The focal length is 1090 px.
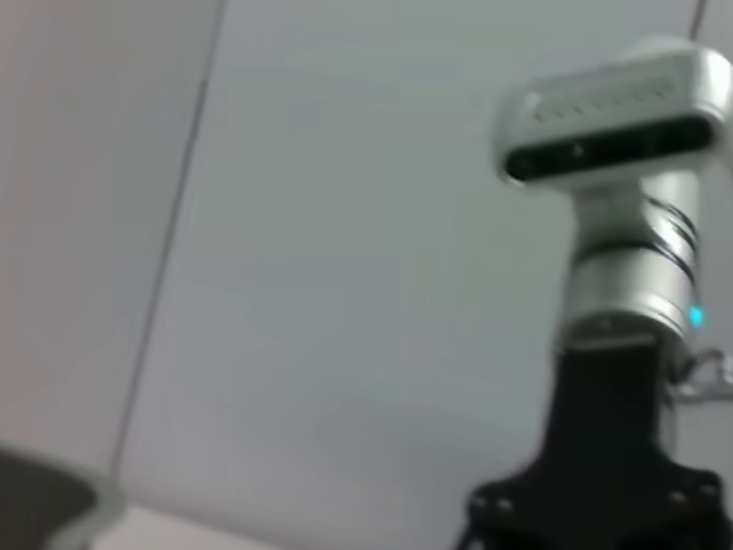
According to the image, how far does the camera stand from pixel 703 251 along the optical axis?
0.851 metres

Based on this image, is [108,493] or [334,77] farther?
[334,77]

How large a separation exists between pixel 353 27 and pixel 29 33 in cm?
28.2

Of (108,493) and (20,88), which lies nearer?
(108,493)

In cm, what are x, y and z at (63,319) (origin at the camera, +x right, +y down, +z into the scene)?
(-23.5, 3.4, 86.0)

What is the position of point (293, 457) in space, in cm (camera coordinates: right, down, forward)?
(-6.1, 15.3, 92.6)

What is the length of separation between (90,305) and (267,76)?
0.239 metres

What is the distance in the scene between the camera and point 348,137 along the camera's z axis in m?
0.907

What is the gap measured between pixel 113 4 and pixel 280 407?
35.2 centimetres

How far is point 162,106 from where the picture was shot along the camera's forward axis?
0.921m

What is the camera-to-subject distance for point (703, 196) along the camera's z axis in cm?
84.8

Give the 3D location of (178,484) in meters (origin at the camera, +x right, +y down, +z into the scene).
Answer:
(-0.160, 0.179, 0.947)

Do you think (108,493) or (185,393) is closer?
(108,493)

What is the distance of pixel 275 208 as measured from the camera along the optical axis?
3.023 feet

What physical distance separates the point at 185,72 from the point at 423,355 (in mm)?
319

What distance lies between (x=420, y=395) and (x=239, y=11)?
0.357 meters

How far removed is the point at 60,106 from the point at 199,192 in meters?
0.180

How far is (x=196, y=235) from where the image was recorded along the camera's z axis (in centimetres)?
93.6

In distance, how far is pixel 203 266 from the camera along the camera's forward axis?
936mm

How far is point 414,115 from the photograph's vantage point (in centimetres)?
89.5

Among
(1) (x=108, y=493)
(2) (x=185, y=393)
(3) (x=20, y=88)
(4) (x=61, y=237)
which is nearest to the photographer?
(1) (x=108, y=493)

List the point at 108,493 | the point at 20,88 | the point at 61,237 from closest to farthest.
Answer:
1. the point at 108,493
2. the point at 20,88
3. the point at 61,237

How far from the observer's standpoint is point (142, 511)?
91.0 cm
